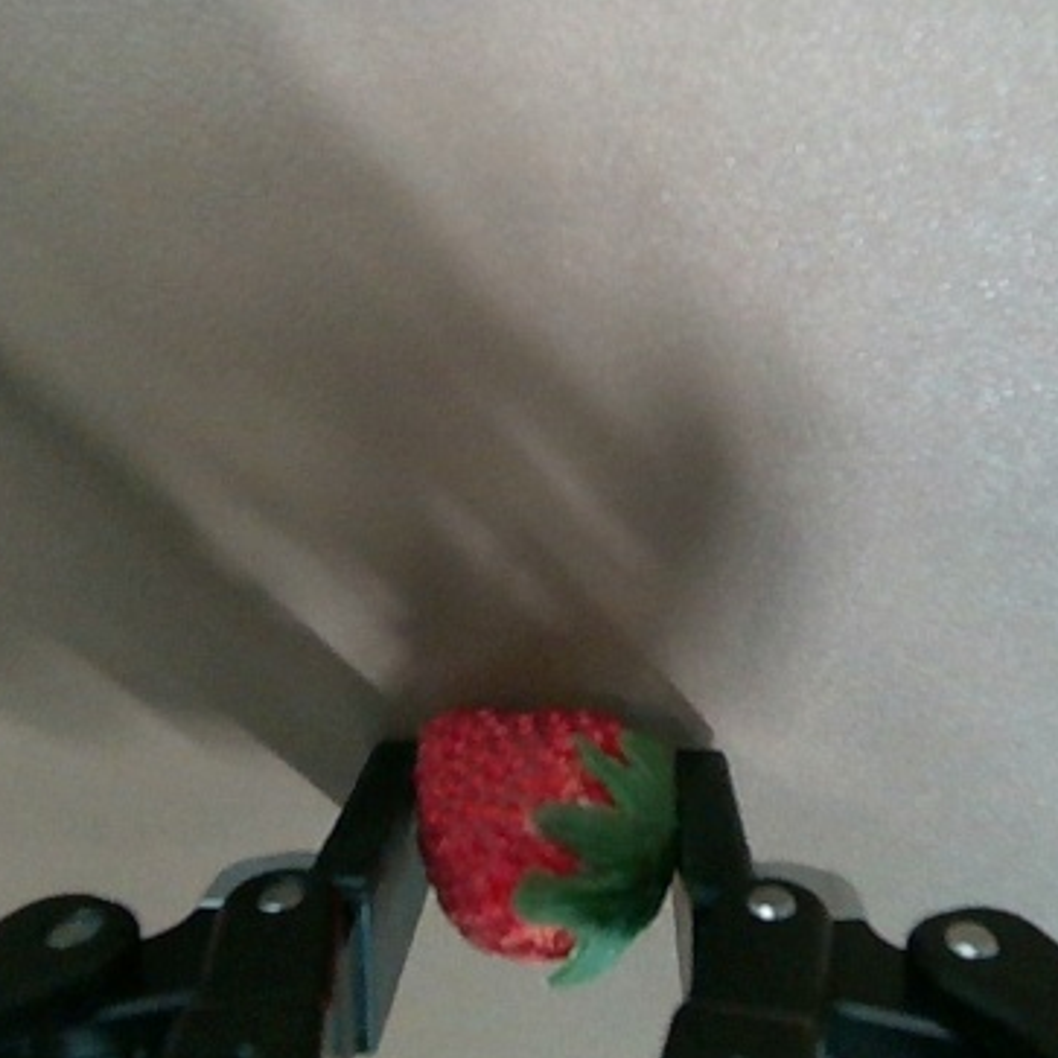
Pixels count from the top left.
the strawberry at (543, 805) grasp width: 3.1 cm
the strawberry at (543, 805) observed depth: 13.7 cm
